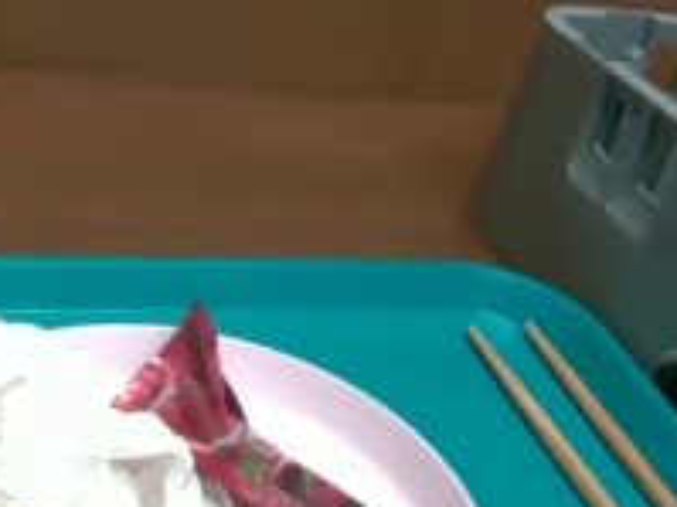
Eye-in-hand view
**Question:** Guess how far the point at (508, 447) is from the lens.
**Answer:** It's about 39.9 centimetres away.

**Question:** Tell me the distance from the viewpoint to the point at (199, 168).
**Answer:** It's roughly 54.1 centimetres from the lens.

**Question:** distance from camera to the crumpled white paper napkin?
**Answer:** Roughly 28.5 centimetres from the viewpoint.

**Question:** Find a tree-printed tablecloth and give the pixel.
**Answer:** This photo doesn't show any tree-printed tablecloth.

